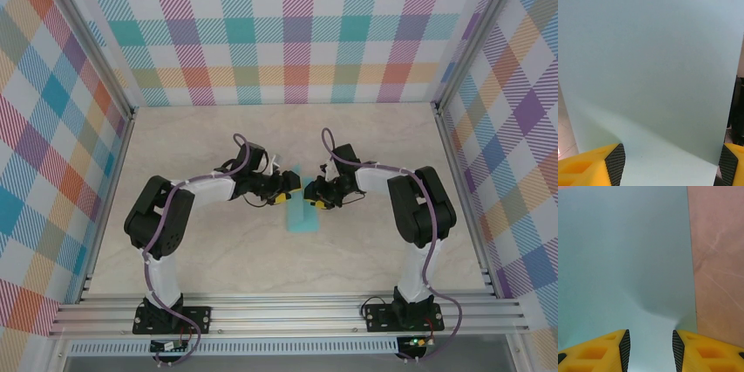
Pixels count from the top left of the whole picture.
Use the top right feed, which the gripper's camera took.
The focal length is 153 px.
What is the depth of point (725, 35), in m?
0.066
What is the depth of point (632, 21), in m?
0.066
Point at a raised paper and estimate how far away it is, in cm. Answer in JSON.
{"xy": [653, 77], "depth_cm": 7.5}
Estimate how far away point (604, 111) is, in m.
0.084
